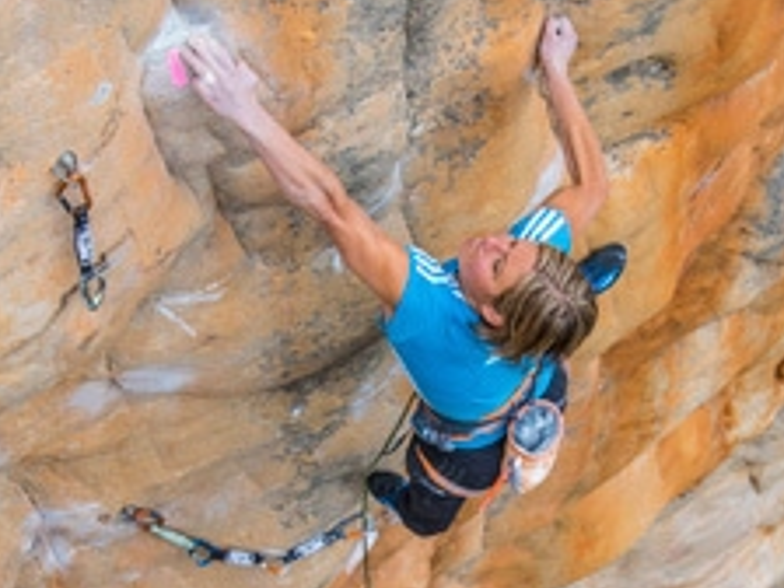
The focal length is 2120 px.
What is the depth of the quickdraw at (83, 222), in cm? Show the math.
Edges: (62, 152), (98, 308)
Actual size ≈ 25.0 cm
Size in pixels = √((98 - 62)² + (308 - 152)²) = 160 px
Distance = focal length × actual size / size in pixels = 2120 × 25.0 / 160 = 331.2 cm
